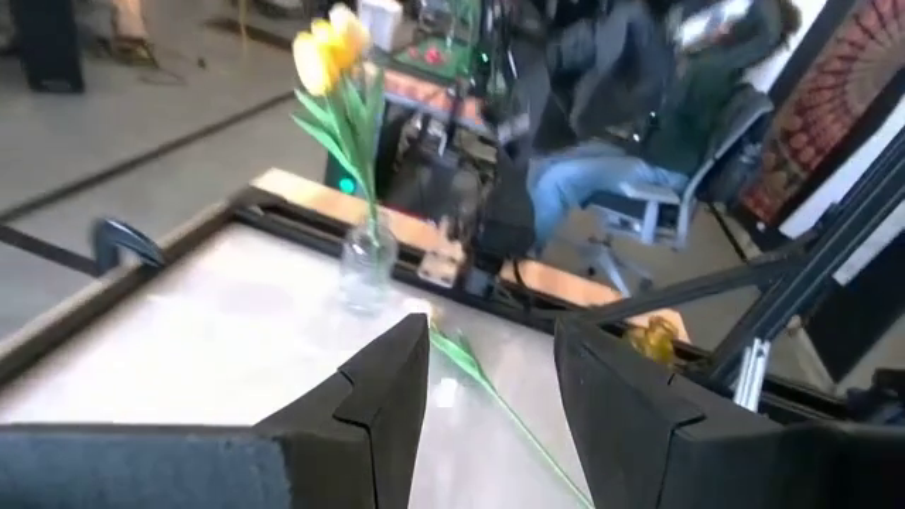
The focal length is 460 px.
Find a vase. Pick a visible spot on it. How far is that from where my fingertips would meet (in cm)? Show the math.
Where the fingertips would meet: at (498, 338), depth ≈ 11.0 cm
Vase: at (369, 246), depth ≈ 55.0 cm
Ahead = object depth − fingertip depth = 55.0 − 11.0 = 44.0 cm
Right of the fingertips ≈ -11.3 cm
Down from the fingertips ≈ -3.3 cm
Total distance = √(ahead² + right² + down²) = √(44.0² + (-11.3)² + (-3.3)²) = 45.5 cm
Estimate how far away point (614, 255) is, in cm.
260.2
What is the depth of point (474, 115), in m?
1.557
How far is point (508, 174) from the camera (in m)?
0.586
